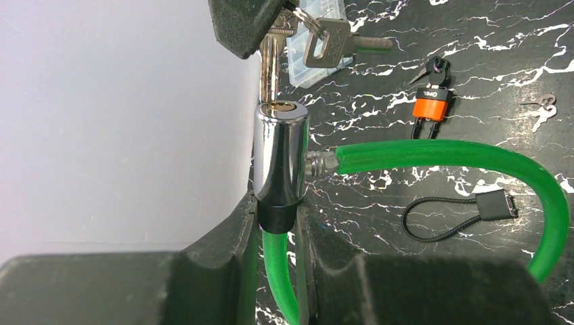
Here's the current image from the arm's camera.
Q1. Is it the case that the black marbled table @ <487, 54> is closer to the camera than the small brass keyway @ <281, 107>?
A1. No.

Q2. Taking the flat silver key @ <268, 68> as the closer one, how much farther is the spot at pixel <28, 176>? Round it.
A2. The spot at pixel <28, 176> is 39 centimetres farther back.

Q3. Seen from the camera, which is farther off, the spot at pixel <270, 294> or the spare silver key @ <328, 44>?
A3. I'd go with the spot at pixel <270, 294>.

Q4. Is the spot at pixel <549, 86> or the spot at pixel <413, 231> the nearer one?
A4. The spot at pixel <549, 86>.

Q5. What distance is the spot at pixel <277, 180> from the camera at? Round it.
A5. The spot at pixel <277, 180> sits about 12 centimetres away.

